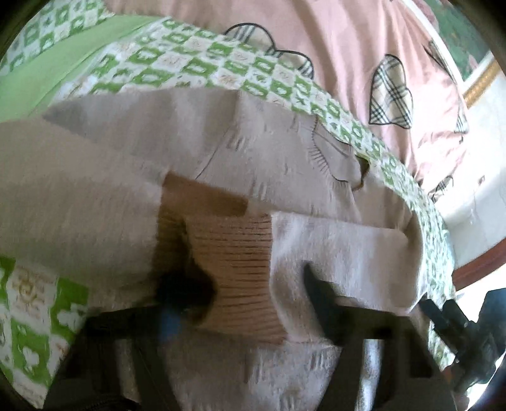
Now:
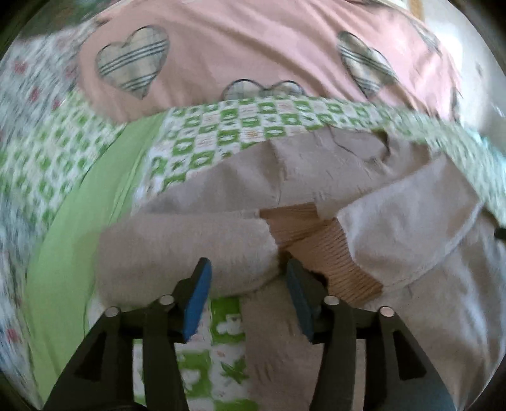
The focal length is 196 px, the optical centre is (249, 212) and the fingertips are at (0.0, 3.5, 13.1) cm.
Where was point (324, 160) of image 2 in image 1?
[289, 150]
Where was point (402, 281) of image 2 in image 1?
[309, 344]
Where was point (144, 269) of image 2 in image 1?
out of view
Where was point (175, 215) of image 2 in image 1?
[68, 133]
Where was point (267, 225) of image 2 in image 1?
[160, 200]
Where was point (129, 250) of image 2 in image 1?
out of view
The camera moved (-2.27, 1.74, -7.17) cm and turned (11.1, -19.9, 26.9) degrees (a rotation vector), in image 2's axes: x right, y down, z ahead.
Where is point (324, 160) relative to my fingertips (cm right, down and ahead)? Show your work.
Match in image 1: (289, 150)
Lens distortion: too large to triangulate
Depth by eye ≈ 26.9 cm
Right of the camera ≈ 11.2 cm
Down from the camera ≈ -7.7 cm
From the fingertips = (right, down, depth) - fingertips = (11.2, -7.7, 26.9) - (0.0, 3.5, 13.1) = (11.2, -11.2, 13.8) cm
Between the fingers? no
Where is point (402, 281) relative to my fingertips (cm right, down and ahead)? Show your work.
Match in image 1: (309, 344)
Lens distortion: too large to triangulate
Depth by eye ≈ 14.1 cm
Right of the camera ≈ 15.3 cm
Down from the camera ≈ 6.9 cm
From the fingertips = (right, down, depth) - fingertips = (15.3, 6.9, 14.1) - (0.0, 3.5, 13.1) = (15.3, 3.4, 1.0) cm
Between the fingers? no
